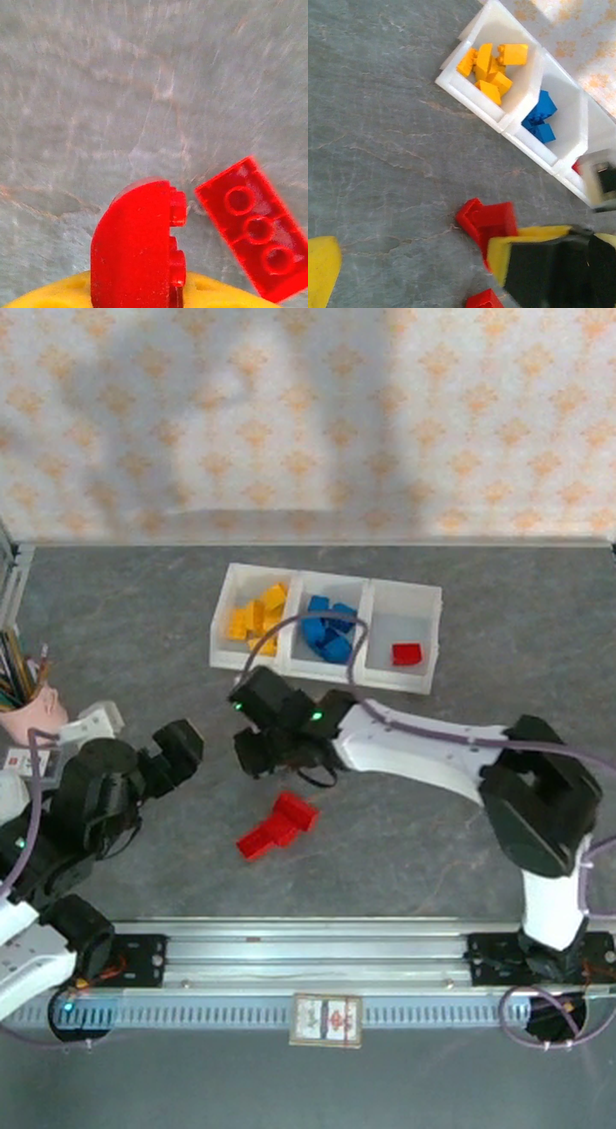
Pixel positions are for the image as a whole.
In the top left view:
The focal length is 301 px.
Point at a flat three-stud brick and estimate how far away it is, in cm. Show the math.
Pixel: (261, 229)
Edge pixels: (221, 172), (300, 291)
Span in the image = √((300 - 221)² + (291 - 172)²) = 143 px
True span ≈ 6.4 cm
Distance from the camera = focal length · true span / span in the image = 301 · 6.4 / 143 = 13.5 cm
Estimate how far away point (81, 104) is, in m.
0.19
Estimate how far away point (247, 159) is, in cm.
14.7
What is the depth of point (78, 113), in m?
0.19
